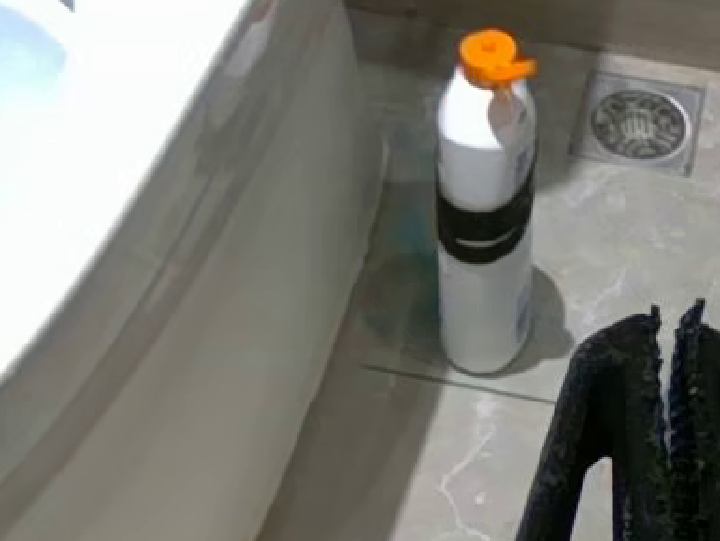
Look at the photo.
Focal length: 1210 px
between the white cleaner bottle near 485,223 and pixel 631,103 which is further from camera
pixel 631,103
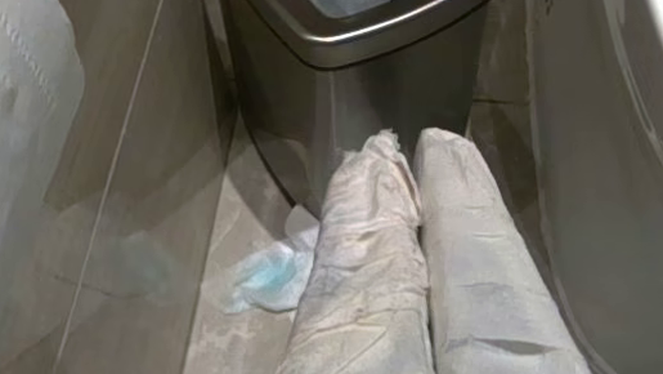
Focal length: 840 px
between pixel 196,270 and pixel 643,31 which is further from camera
pixel 196,270
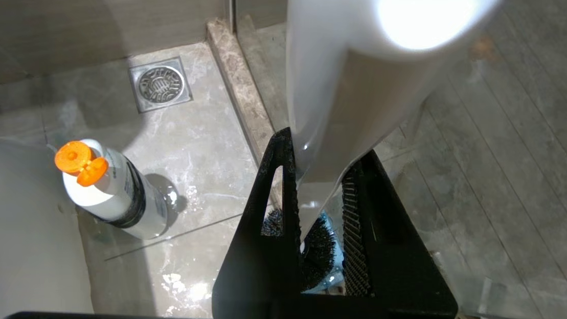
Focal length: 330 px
between pixel 515,136 and pixel 72,137 which is further from camera
pixel 515,136
